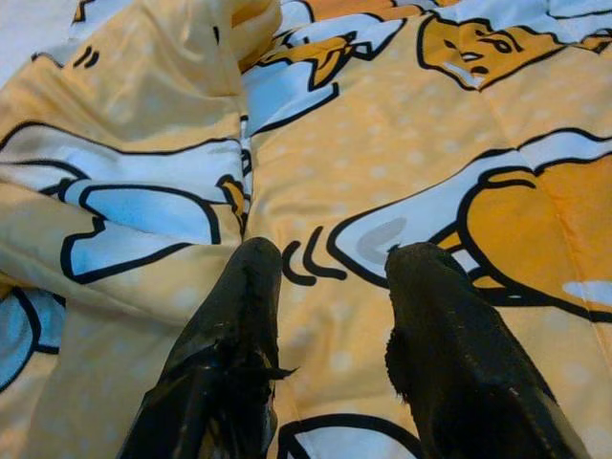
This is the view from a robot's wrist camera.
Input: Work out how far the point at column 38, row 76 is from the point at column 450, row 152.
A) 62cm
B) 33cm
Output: B)
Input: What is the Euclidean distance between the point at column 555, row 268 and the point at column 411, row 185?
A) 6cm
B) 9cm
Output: B)
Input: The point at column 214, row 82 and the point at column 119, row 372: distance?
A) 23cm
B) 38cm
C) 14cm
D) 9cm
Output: A)
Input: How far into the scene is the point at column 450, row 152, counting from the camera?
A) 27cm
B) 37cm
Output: A)
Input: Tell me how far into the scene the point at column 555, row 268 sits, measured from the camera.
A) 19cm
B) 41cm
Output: A)
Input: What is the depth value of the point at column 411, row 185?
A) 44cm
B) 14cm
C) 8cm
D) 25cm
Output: D)
